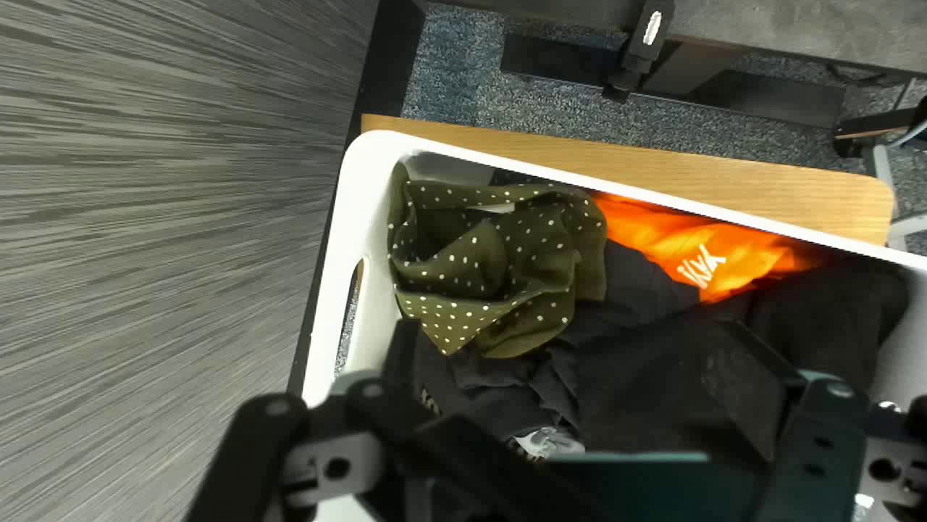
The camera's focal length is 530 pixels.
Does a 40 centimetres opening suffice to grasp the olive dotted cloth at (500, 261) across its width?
Yes.
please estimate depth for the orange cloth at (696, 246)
In camera coordinates, the orange cloth at (696, 246) has a depth of 39.7 centimetres.
